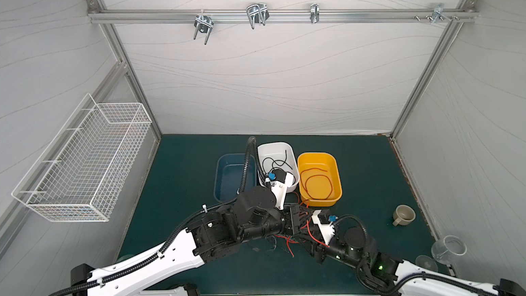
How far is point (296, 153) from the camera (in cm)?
107.0
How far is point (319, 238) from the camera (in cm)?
69.5
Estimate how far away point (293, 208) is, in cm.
53.4
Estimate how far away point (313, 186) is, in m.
1.033
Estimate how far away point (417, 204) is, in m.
1.002
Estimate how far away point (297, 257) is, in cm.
85.9
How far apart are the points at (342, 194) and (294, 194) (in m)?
0.188
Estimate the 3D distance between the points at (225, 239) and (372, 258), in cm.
38.0
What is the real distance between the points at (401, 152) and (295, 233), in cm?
95.9
